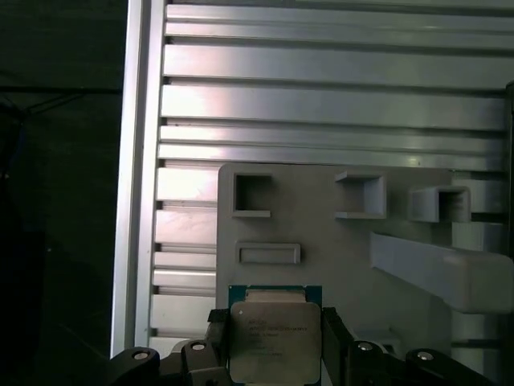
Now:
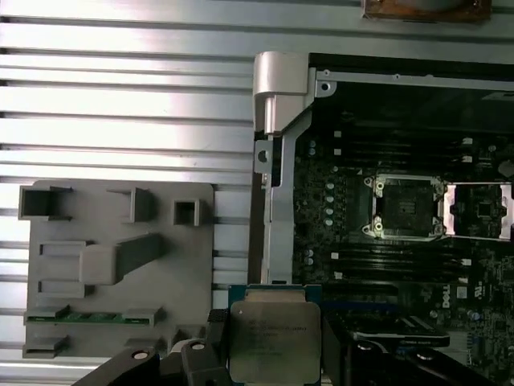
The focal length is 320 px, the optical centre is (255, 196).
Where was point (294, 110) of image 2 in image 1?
out of view
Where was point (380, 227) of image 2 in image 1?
out of view
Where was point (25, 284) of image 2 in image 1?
[209, 298]
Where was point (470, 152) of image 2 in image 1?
out of view
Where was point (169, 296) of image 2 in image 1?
[399, 313]
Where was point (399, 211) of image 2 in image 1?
out of view
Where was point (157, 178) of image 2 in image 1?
[377, 162]
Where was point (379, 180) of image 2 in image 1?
out of view
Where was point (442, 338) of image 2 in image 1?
out of view
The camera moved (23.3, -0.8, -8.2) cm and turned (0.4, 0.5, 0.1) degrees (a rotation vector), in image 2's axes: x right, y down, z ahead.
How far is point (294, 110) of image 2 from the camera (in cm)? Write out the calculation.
Same point in image 1: out of view, so can't triangulate
Estimated depth ~ 22.2 cm
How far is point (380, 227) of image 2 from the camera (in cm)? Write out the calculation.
Same point in image 1: out of view, so can't triangulate
Estimated depth ~ 36.5 cm
